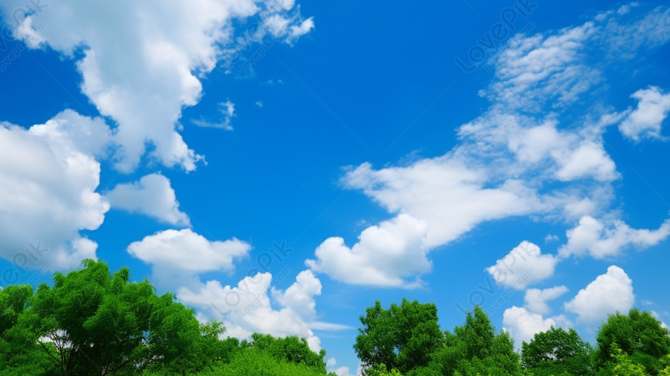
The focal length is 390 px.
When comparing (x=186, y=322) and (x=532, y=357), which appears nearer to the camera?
(x=186, y=322)

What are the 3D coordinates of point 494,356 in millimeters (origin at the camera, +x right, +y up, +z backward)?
(13511, -14118, -33235)

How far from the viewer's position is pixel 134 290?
23.2 metres

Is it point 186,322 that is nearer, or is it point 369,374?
point 186,322

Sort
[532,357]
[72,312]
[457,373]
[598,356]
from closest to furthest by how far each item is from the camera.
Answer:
1. [72,312]
2. [457,373]
3. [598,356]
4. [532,357]

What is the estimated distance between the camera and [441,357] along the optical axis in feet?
109

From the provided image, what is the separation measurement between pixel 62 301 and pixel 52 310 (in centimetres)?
115

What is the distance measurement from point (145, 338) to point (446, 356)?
2304 centimetres

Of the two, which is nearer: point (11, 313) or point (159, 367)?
point (11, 313)

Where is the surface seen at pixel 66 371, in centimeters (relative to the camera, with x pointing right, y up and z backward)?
(-1674, -1143, -2511)

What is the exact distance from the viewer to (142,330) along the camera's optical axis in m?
23.0

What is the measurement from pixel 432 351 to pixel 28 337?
31.8 m

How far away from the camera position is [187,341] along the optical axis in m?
24.7

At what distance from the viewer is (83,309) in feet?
71.6

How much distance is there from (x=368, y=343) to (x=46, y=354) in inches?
1070

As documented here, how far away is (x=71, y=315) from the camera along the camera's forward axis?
2156 centimetres

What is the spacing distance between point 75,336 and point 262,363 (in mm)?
10431

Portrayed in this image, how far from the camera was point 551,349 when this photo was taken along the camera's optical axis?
44866mm

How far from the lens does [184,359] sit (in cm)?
3490

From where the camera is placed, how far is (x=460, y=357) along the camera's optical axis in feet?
106

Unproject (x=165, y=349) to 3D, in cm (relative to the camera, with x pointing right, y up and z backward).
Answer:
(-1010, -957, -2381)

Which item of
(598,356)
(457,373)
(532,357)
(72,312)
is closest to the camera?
(72,312)

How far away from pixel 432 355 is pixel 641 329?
57.0ft
